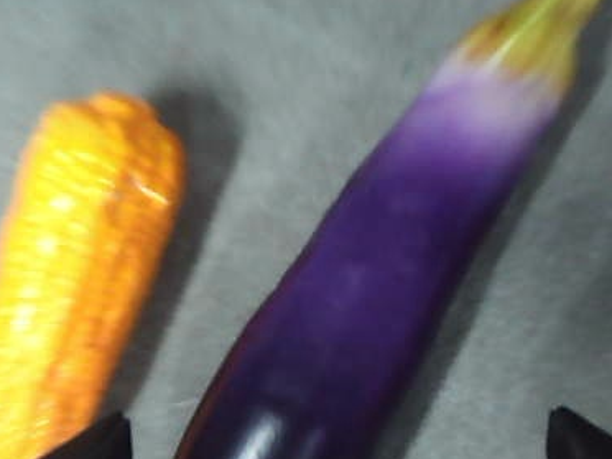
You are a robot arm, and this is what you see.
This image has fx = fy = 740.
camera depth of the eggplant at (367, 306): 7 in
distance from camera to the spot at (604, 346): 8 in
the spot at (535, 417) observed depth: 8 in
golden oval fruit position in the image: No golden oval fruit in this image
